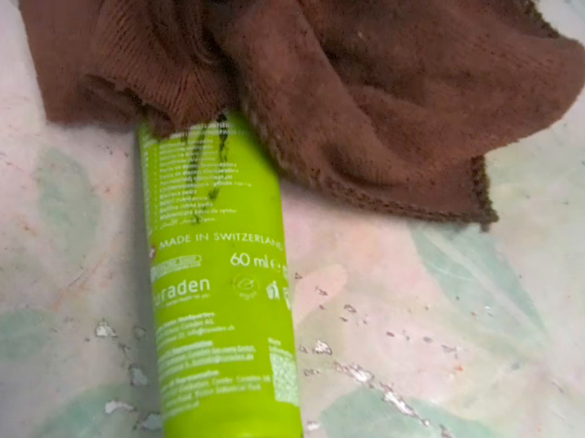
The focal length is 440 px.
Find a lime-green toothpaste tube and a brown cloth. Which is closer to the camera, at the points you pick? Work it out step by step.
Lime-green toothpaste tube: at (220, 296), depth: about 9.6 cm
Brown cloth: at (379, 76), depth: about 12.7 cm
Compare the depths: 9.6 < 12.7
Closer: lime-green toothpaste tube
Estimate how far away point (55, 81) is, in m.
0.136
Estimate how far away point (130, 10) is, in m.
0.107
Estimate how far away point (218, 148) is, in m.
0.111
